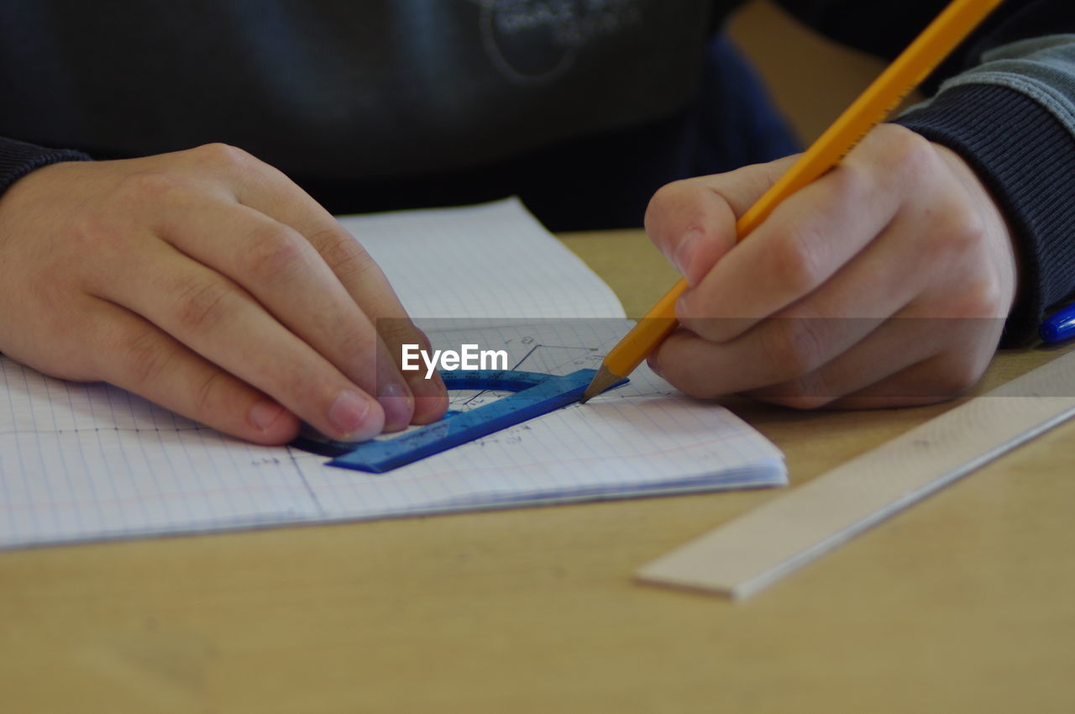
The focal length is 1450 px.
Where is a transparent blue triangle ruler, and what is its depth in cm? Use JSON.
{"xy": [463, 422], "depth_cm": 44.8}
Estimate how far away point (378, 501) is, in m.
0.404
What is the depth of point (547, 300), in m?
0.565
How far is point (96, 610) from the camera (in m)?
0.360
